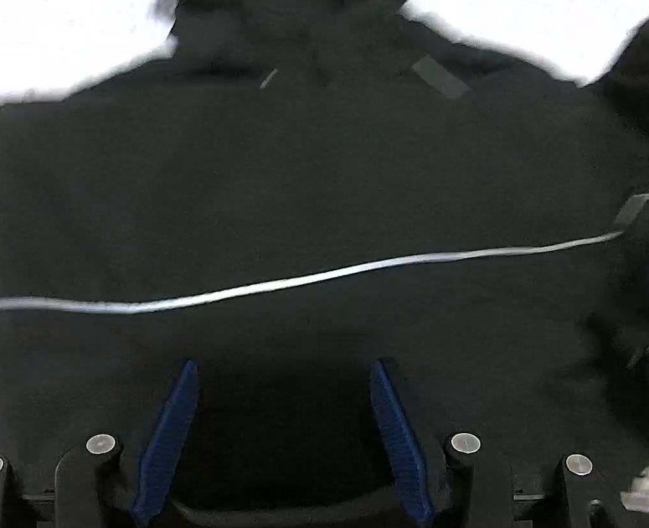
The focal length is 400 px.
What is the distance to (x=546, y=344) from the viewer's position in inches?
6.34

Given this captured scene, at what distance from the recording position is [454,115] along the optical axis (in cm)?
22.1

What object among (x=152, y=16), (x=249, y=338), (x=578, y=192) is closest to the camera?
(x=249, y=338)

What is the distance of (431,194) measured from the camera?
0.190 meters

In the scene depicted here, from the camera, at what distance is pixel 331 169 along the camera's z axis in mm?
188

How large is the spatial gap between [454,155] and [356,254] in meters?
0.087

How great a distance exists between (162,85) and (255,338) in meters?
0.159

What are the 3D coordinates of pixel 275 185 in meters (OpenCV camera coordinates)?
(-0.022, -0.036, 0.180)

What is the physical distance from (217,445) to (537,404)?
0.434 ft

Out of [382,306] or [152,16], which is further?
[152,16]

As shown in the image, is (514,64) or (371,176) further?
(514,64)

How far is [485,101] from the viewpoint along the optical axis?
0.762 ft

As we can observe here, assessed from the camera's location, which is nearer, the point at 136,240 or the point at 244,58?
the point at 136,240

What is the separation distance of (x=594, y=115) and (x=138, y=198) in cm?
32.5

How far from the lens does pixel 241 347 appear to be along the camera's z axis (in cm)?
14.7

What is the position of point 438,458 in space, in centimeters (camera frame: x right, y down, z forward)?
(2.5, 4.2, 7.6)

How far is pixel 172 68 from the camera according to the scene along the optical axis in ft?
0.709

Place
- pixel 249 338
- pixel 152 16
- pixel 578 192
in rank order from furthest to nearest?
1. pixel 152 16
2. pixel 578 192
3. pixel 249 338

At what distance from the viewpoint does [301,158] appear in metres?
0.190

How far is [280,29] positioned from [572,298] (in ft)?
0.838

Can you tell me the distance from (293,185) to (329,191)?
0.055ft

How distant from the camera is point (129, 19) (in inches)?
12.15

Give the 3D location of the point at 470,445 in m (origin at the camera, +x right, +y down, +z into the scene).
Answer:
(0.033, 0.040, 0.078)
